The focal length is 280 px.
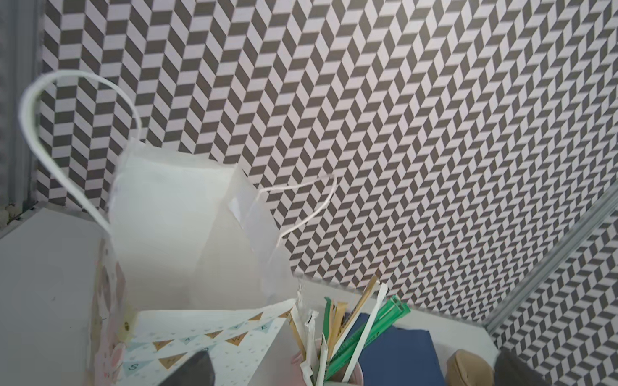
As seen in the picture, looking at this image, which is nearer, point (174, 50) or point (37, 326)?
point (37, 326)

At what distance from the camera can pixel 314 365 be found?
32.5cm

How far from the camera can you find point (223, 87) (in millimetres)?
494

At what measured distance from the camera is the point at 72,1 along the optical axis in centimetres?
43.5

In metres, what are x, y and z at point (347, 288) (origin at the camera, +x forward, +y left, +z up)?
(0.711, -0.104, -0.231)

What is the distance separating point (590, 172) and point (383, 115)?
1.909 feet

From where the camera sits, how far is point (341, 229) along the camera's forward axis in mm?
642

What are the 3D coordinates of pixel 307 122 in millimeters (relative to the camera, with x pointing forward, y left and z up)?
(531, -2, 121)

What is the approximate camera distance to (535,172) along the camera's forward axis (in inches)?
24.55

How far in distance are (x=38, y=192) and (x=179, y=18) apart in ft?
1.238

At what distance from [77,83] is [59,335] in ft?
1.104

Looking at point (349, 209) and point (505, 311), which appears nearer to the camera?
point (349, 209)

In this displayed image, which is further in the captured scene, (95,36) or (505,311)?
(505,311)

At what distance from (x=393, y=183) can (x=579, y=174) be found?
1.632 feet

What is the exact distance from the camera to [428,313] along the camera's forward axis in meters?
0.758

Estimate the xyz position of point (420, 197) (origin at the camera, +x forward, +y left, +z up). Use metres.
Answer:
(0.626, -0.261, -0.011)

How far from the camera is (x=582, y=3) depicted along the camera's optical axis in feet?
1.542

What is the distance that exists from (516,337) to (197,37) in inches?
41.85

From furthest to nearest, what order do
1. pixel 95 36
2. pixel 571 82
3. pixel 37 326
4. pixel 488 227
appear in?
pixel 488 227 > pixel 571 82 > pixel 95 36 > pixel 37 326

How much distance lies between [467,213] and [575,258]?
1.234ft

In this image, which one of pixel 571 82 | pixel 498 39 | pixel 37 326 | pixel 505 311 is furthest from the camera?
pixel 505 311

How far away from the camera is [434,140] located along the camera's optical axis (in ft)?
1.863

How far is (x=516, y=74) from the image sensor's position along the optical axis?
520 millimetres
